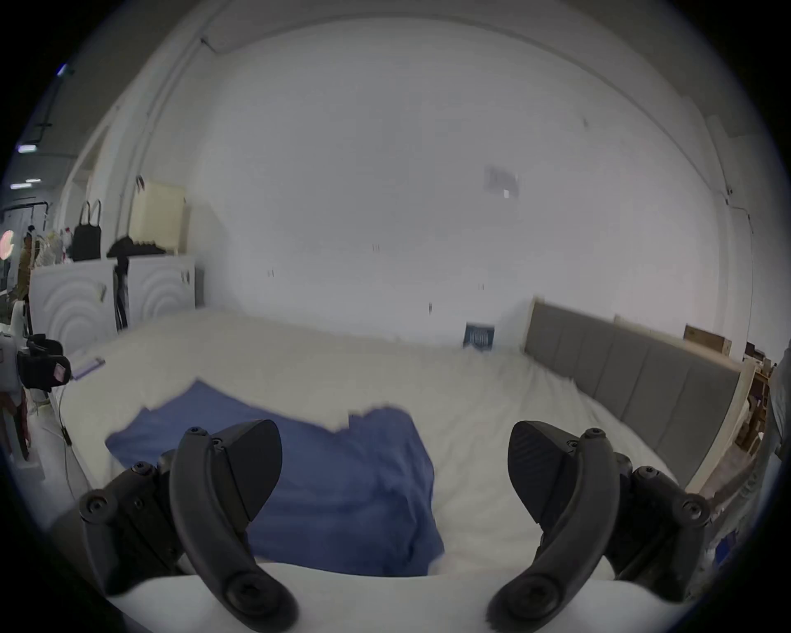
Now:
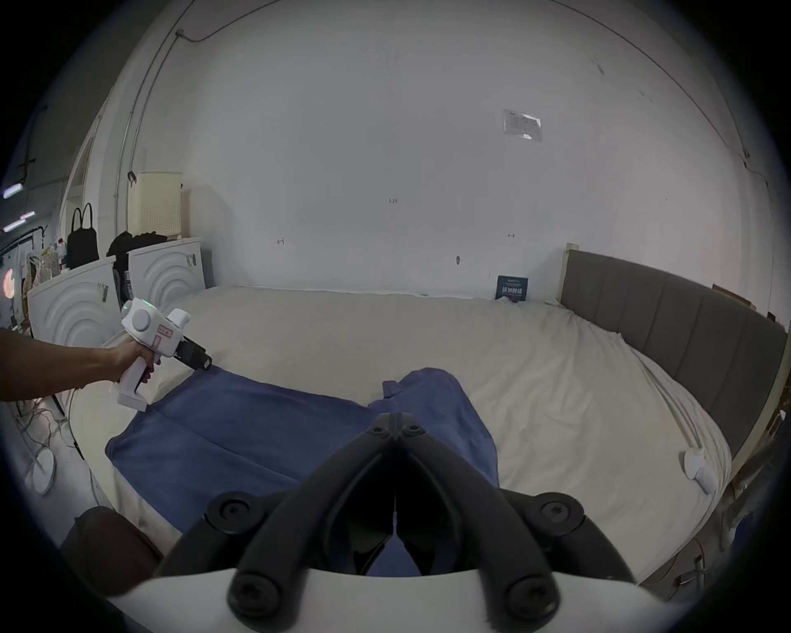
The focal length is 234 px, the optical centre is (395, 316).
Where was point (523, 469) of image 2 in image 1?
[455, 491]
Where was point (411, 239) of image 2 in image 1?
[389, 285]
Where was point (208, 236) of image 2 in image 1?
[203, 255]
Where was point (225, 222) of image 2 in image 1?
[220, 245]
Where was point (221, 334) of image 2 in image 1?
[211, 354]
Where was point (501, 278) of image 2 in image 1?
[469, 326]
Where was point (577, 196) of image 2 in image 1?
[547, 251]
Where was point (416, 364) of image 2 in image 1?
[378, 399]
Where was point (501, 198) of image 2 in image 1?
[475, 252]
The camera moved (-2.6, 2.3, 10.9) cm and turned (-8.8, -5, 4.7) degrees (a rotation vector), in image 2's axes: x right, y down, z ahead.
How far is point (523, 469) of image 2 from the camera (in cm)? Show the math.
In image 1: (455, 491)
Lens distortion: too large to triangulate
Depth by eye ≈ 26.7 cm
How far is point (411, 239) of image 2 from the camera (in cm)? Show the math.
In image 1: (389, 285)
Lens distortion: small
Without the rotation = (389, 285) rotated by (8.8, 5, -4.7) degrees = (405, 247)
Disparity in y = 247 − 239 = 8 px, too small to triangulate
Depth by eye ≈ 114.0 cm
